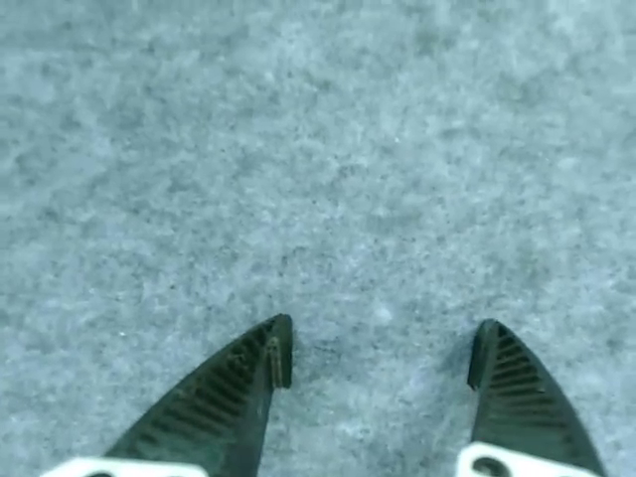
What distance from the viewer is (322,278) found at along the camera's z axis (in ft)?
0.401

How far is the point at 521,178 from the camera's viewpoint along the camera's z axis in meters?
0.119

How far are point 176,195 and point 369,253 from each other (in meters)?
0.055

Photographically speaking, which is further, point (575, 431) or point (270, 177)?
point (270, 177)

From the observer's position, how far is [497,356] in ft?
0.338

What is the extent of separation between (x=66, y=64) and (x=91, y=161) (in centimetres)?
2.7

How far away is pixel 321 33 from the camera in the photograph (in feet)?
0.389

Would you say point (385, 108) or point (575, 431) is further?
point (385, 108)

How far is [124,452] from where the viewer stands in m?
0.077

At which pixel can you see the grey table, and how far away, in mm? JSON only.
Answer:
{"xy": [299, 130], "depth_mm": 120}

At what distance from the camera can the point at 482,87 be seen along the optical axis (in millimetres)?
118

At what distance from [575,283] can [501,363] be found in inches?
1.45

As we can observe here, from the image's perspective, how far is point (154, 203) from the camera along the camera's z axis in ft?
0.404

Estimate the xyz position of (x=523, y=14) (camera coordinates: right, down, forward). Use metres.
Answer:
(0.050, -0.058, 0.117)

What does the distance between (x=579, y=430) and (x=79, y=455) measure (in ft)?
0.417

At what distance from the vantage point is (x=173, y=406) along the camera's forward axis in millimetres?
87

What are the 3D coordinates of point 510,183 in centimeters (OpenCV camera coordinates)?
(4.8, -1.5, 11.9)
